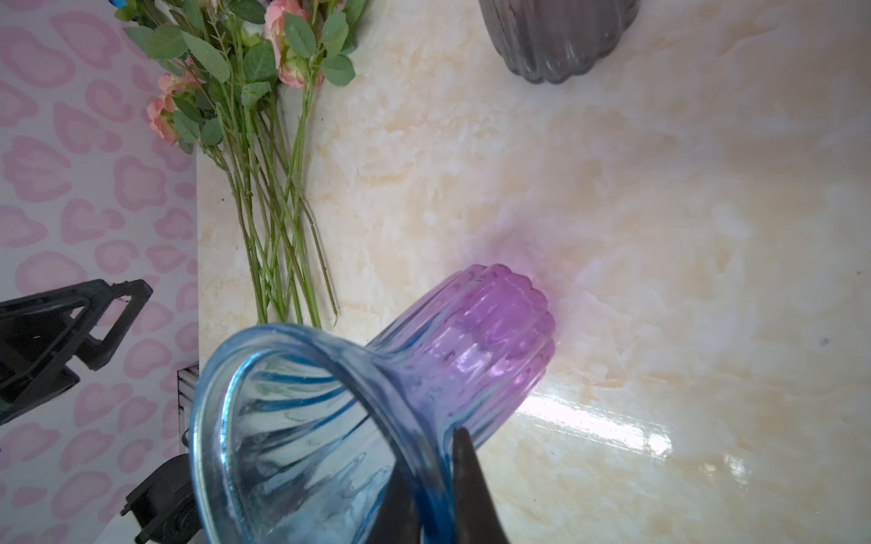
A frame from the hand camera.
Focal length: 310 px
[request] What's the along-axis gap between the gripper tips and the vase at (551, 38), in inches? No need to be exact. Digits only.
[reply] 7
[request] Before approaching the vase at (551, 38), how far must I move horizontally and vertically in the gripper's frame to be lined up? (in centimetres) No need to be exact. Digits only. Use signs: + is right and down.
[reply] (8, -12)
